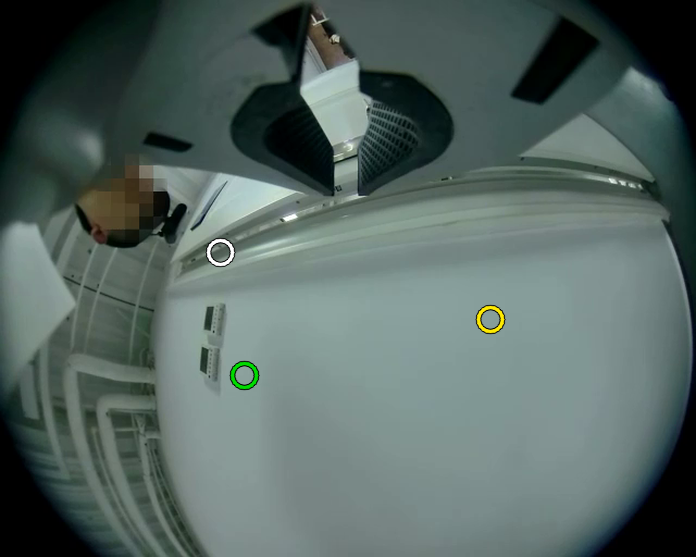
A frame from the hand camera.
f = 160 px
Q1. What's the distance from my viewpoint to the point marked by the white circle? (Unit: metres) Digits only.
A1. 0.401

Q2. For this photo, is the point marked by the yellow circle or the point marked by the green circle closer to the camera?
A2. point marked by the yellow circle

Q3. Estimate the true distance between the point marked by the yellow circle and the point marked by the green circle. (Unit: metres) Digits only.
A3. 0.414

